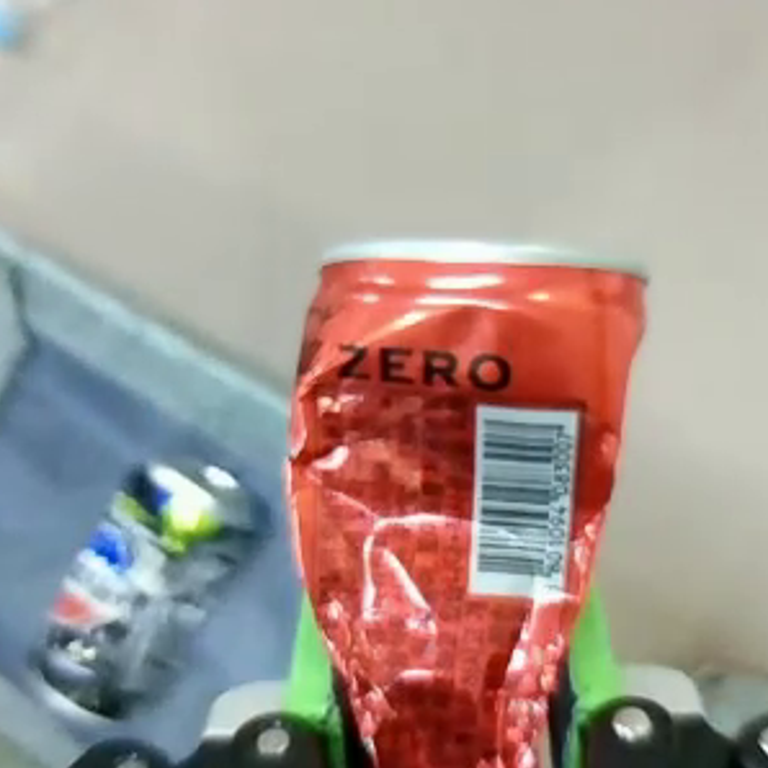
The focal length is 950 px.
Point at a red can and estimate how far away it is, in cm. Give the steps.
Pixel: (470, 514)
Endpoints: (297, 563), (582, 604)
Span in pixels = √((582 − 297)² + (604 − 563)²) = 288 px
Physical span ≈ 3.6 cm
Distance = focal length × physical span ÷ span in pixels = 950 × 3.6 ÷ 288 = 11.9 cm
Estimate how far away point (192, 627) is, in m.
0.390
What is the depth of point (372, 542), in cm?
11.5
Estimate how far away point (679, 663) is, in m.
0.349
